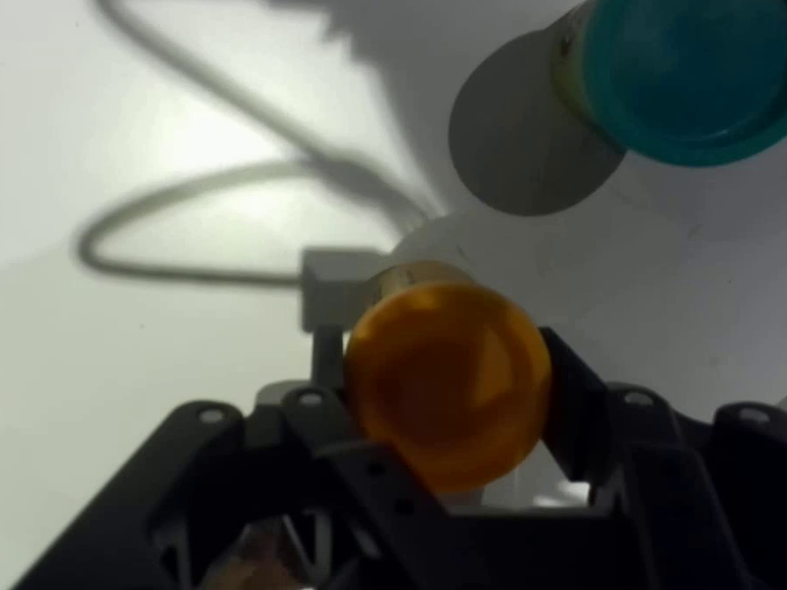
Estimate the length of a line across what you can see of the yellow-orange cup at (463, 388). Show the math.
Physical span ≈ 4.9 cm
Endpoints: (367, 310), (534, 446)
Span in the image = √((534 - 367)² + (446 - 310)²) = 215 px
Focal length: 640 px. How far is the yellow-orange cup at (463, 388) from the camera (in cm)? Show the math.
Depth = focal length × physical span / span in the image = 640 × 4.9 / 215 = 14.6 cm
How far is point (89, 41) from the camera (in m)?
0.195
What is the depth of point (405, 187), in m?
0.202
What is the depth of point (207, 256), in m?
0.213
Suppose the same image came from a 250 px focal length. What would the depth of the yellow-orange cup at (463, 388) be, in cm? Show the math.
Depth = focal length × physical span / span in the image = 250 × 4.9 / 215 = 5.7 cm
